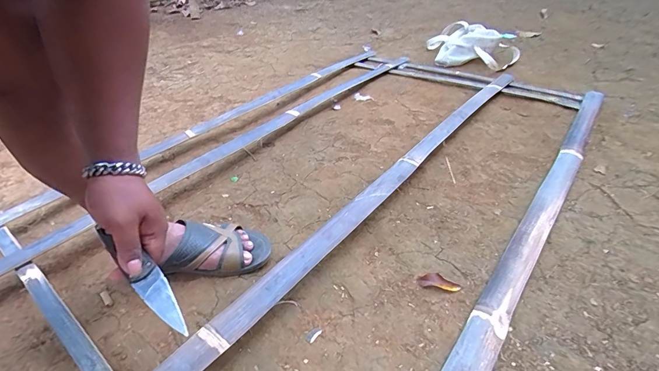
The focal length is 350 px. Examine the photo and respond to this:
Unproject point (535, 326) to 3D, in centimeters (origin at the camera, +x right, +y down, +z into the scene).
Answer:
(30.2, 20.6, 50.8)

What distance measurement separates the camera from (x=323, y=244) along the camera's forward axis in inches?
23.56

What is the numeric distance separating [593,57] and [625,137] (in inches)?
34.40

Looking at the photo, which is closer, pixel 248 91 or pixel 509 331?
pixel 509 331

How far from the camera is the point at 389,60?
1.46 m

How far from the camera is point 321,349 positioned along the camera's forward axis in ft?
1.66

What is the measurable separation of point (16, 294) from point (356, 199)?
0.64 meters

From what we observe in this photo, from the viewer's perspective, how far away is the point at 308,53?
1.65 meters

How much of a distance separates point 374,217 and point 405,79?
775 mm

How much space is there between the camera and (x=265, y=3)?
2621 mm

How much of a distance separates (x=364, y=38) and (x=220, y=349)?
5.398 feet

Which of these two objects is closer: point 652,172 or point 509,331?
point 509,331

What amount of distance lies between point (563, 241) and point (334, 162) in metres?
0.51

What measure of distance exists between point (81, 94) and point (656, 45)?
222.6cm

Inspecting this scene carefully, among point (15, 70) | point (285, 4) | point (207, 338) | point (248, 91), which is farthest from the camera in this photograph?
point (285, 4)

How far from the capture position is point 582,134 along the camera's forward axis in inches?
35.68

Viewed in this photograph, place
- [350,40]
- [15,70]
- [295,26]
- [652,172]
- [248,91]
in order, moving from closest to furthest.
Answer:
[15,70]
[652,172]
[248,91]
[350,40]
[295,26]

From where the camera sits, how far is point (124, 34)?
1.130 ft

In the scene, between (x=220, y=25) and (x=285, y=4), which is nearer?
(x=220, y=25)

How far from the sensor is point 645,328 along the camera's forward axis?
1.624ft

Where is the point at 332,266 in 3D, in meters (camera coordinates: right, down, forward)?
(0.006, 0.145, 0.617)

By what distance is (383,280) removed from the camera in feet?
1.96

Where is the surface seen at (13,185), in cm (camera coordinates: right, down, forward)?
(-79.5, -0.1, 87.3)
